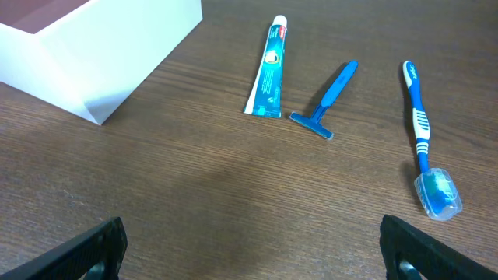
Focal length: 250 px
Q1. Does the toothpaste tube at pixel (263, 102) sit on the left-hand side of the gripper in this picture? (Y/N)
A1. N

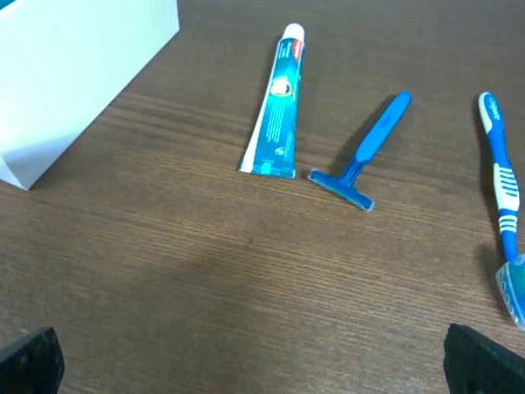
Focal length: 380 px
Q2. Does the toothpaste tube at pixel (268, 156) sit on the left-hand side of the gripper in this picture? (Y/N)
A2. N

